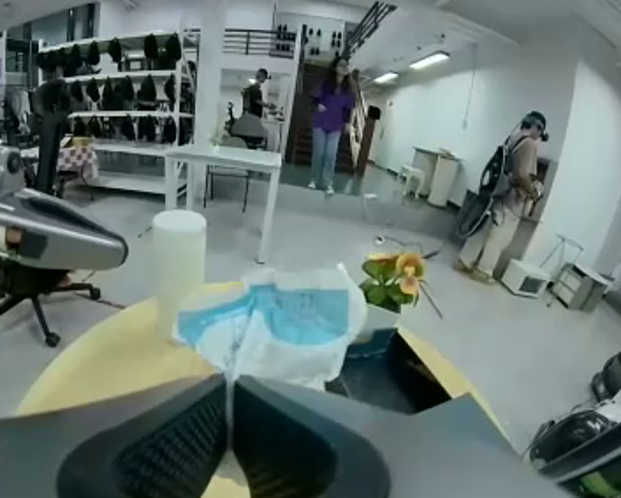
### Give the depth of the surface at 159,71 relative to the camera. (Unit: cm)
208.1cm.

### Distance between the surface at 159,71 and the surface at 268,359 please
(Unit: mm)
3062mm.

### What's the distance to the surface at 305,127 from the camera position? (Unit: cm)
483.7cm.

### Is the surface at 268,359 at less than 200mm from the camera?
Yes.

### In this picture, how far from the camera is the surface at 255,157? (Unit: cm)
180.4cm.

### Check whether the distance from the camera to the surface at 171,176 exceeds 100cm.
Yes.

